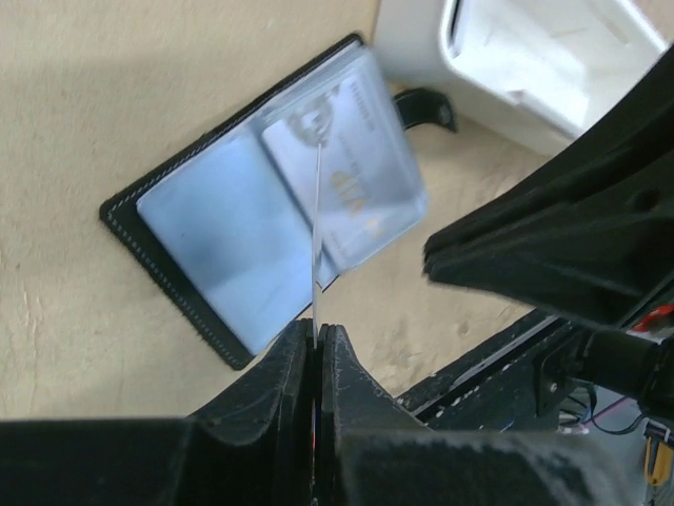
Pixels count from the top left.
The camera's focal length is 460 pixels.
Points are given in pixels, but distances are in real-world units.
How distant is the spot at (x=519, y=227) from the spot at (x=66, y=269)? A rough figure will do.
18 centimetres
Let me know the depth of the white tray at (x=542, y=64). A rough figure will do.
35 centimetres
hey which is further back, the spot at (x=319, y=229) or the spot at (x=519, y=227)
The spot at (x=319, y=229)
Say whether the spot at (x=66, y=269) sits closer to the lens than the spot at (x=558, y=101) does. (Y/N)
Y
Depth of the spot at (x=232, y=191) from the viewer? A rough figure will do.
20 centimetres
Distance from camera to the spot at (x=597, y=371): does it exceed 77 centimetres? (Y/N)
N
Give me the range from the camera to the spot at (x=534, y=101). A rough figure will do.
24 centimetres
